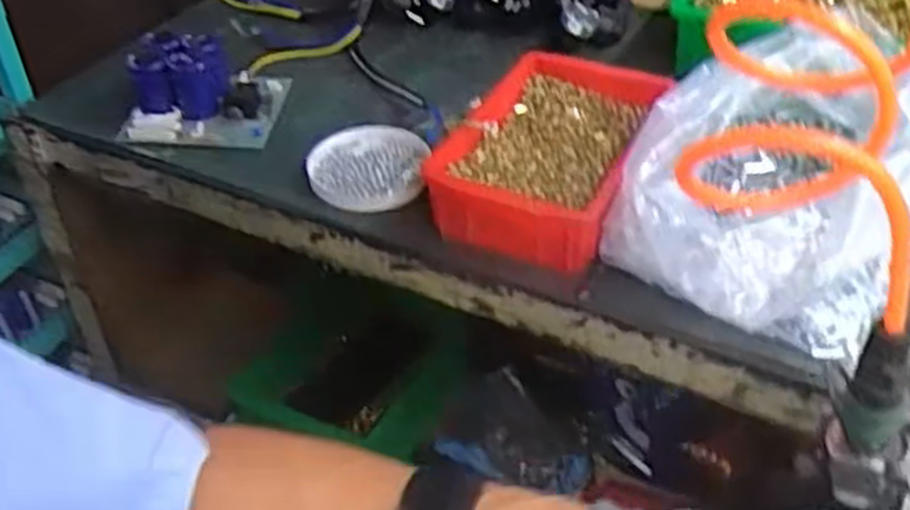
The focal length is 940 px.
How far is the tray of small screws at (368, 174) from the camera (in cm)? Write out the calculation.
Opposite edges: (307, 154), (429, 154)
Real size ≈ 9.9 cm
Size in pixels = 429 - 307 = 122 px
Depth = focal length · real size / size in pixels = 940 · 9.9 / 122 = 76.3 cm
